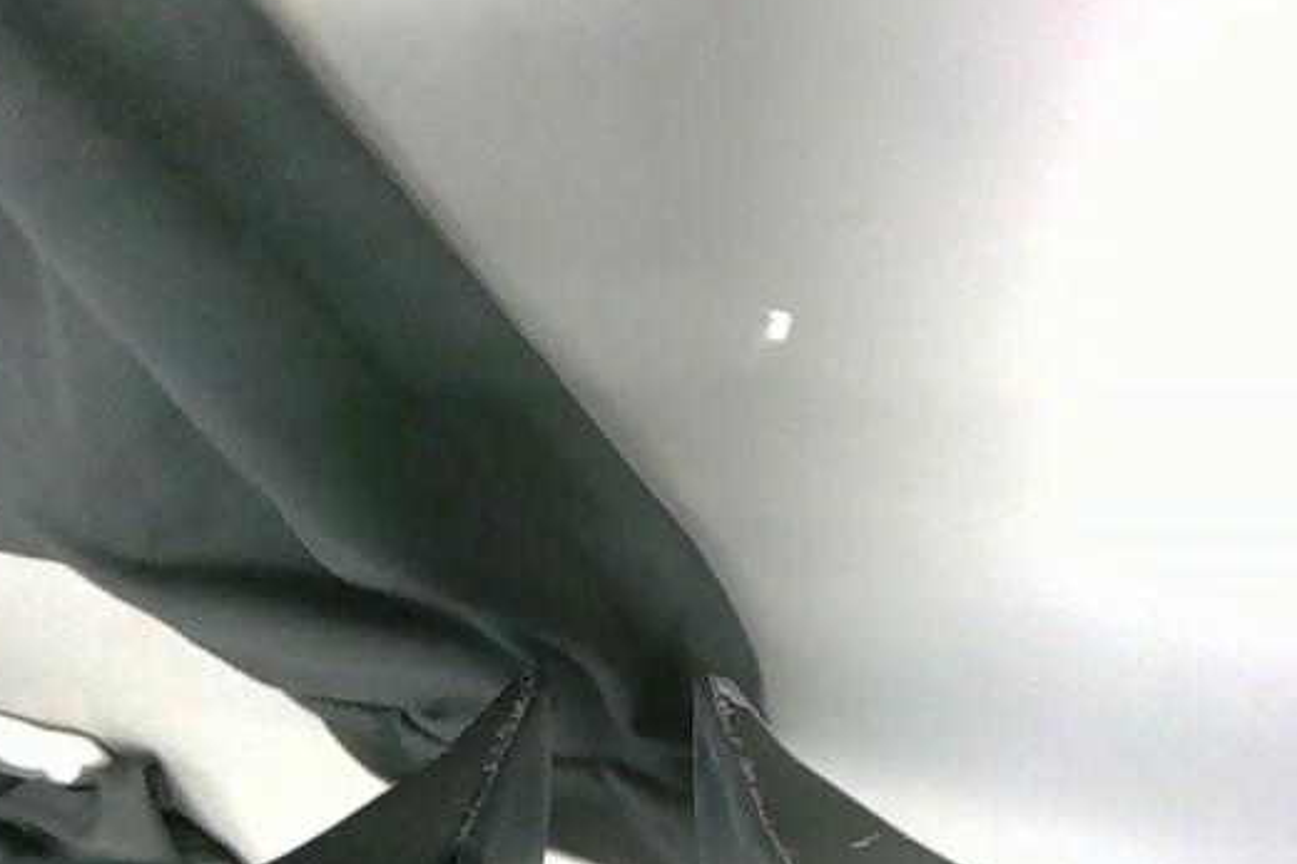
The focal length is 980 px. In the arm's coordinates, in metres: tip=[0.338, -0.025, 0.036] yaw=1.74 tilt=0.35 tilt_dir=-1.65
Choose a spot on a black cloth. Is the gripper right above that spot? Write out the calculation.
Black cloth: at (138, 329)
Spot straight below the gripper: (637, 663)
Error right in the picture: about -0.073 m
Error up in the picture: about 0.048 m
Picture right, in the arm's axes = (cos(yaw), sin(yaw)) = (cos(1.74), sin(1.74)) = (-0.168, 0.986)
Picture up, in the arm's axes = (-sin(yaw), cos(yaw)) = (-0.986, -0.168)
Move = error right * picture right + error up * picture up = -0.073 * (-0.168, 0.986) + 0.048 * (-0.986, -0.168) = (-0.035, -0.080) m
New position = tip + move = (0.338, -0.025) + (-0.035, -0.080) = (0.303, -0.105) m
Length of the move = sqrt((-0.035)^2 + (-0.080)^2) = 0.087 m
Lined up (within 0.02 m)? 0.087 >= 0.02, so no
